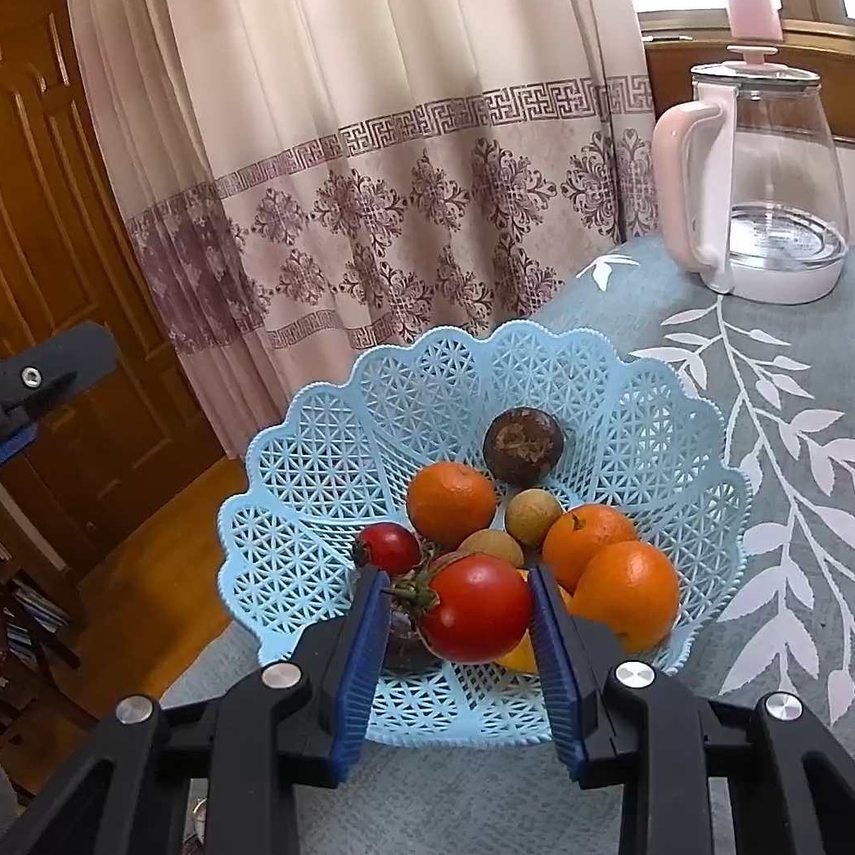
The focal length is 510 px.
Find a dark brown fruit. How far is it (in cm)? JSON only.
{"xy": [522, 434], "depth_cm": 24.6}
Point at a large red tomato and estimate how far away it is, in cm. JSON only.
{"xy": [477, 608], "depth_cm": 10.7}
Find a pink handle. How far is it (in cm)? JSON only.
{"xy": [672, 179], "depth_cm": 28.9}
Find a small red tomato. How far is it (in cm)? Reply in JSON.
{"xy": [391, 548], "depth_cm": 21.1}
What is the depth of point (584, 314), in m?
0.36
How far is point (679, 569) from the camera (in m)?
0.18
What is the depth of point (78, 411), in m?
1.31
